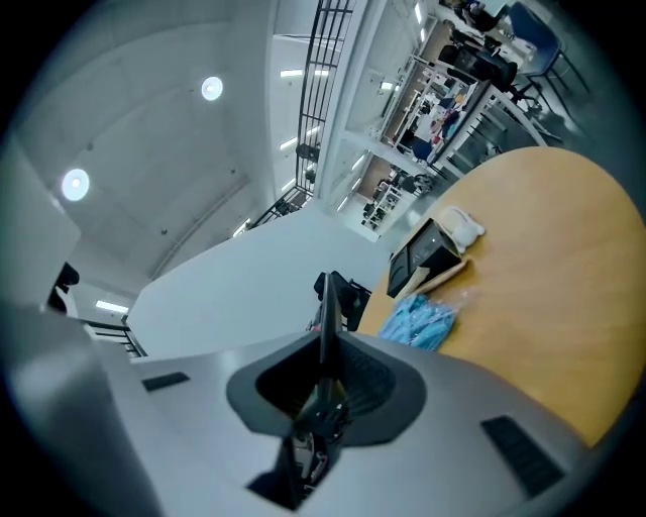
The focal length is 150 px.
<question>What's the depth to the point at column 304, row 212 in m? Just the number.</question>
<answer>2.88</answer>
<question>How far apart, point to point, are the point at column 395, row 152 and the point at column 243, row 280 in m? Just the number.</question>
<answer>3.83</answer>
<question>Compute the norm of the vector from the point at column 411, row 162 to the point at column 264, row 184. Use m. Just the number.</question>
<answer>4.88</answer>
